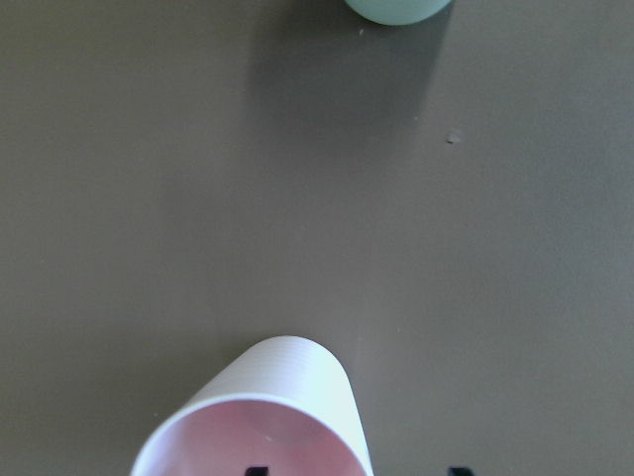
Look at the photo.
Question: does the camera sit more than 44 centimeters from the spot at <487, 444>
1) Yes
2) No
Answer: 2)

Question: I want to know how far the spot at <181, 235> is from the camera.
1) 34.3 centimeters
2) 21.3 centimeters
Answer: 2)

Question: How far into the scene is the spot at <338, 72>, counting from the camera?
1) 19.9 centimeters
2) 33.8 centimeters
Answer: 1)

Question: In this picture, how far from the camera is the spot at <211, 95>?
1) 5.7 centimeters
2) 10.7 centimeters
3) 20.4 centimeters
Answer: 3)

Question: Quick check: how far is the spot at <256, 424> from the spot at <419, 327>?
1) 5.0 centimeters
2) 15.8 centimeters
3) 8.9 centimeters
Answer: 3)

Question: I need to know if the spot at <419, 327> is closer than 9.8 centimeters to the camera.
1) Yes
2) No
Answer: 2)

